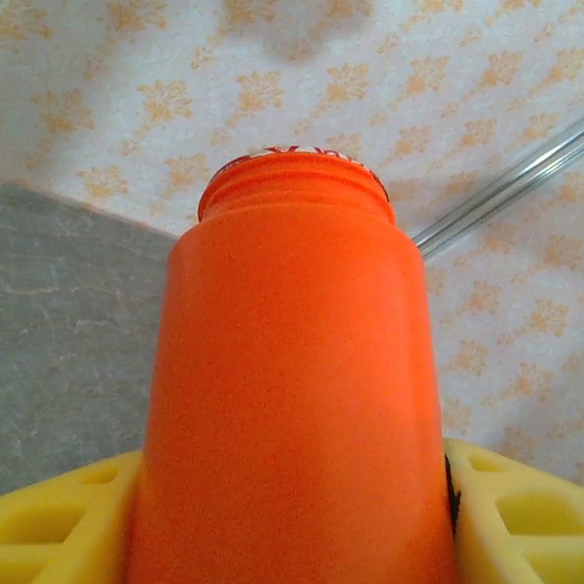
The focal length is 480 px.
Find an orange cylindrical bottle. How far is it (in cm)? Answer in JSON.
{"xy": [293, 467], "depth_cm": 6.2}
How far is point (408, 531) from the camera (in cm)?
6.2
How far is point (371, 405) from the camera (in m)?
0.067
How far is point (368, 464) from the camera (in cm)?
6.3
